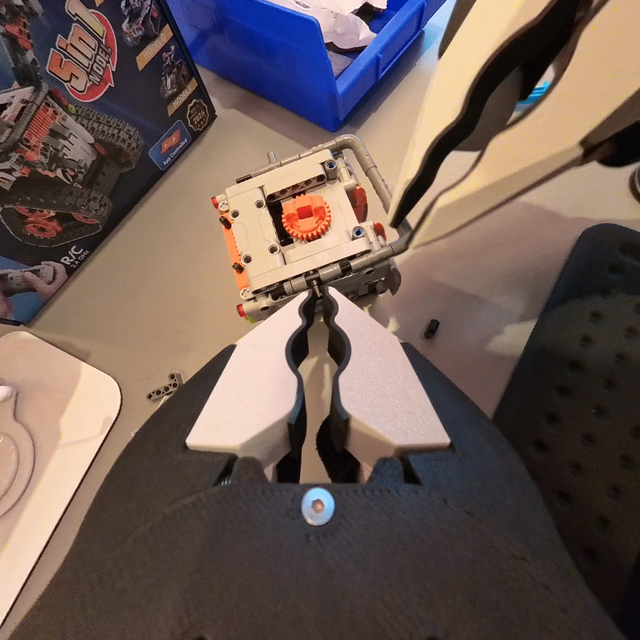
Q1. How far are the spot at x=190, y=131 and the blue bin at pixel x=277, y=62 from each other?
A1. 12.2 centimeters

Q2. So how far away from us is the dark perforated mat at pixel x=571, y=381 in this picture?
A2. 19.5 centimeters

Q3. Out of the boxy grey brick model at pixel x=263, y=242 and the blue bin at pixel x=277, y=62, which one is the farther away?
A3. The blue bin

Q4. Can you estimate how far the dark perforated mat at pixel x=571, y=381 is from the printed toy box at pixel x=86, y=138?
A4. 43.9 centimeters

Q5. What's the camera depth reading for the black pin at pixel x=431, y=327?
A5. 22.6 centimeters

